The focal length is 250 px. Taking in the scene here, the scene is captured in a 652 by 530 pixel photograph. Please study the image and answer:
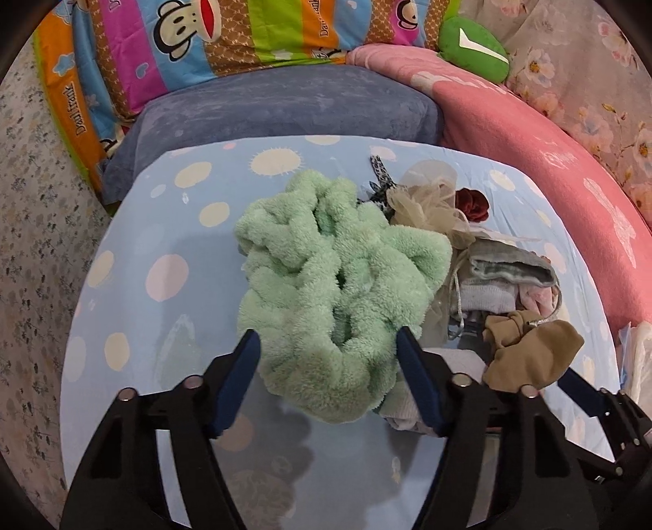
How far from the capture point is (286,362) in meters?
0.12

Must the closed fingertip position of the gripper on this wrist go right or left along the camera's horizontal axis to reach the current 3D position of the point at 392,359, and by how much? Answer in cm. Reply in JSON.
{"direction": "right", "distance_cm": 3.2}

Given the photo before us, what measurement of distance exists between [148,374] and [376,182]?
0.29 meters

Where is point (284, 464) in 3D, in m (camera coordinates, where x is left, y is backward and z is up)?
(0.027, -0.121, -0.128)

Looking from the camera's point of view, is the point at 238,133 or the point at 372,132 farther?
the point at 372,132

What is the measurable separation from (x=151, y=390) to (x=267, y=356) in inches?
4.44

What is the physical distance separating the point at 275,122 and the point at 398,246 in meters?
0.35

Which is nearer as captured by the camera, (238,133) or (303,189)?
(303,189)

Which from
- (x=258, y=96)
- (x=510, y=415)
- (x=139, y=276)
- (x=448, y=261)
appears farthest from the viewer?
(x=258, y=96)

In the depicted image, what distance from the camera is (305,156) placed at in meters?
0.29

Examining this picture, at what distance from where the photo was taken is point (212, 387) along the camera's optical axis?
0.229 ft

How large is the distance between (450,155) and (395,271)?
298 millimetres

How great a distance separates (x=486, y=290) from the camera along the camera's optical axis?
0.15 metres

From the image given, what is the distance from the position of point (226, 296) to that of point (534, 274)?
0.23 metres

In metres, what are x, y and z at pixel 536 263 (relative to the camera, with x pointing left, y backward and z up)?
(-0.136, -0.121, 0.001)

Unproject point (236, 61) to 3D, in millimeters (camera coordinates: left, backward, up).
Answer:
(260, -508, 583)

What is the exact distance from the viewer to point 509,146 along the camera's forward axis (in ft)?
1.25

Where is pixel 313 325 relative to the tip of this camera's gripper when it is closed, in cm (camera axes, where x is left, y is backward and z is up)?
(0.6, 1.8, 0.7)

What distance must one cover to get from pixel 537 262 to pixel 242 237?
20.9cm

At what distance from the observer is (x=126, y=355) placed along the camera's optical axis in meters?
0.15

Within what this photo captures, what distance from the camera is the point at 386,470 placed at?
0.12m

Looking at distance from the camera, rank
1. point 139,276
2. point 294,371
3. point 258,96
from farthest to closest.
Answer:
point 258,96
point 139,276
point 294,371

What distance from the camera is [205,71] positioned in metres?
0.49

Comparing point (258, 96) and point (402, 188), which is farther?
point (258, 96)

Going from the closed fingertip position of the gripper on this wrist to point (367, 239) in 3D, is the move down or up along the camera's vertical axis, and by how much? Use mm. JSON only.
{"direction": "up", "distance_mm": 50}

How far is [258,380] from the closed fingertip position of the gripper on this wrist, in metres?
0.07

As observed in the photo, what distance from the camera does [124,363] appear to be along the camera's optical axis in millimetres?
143
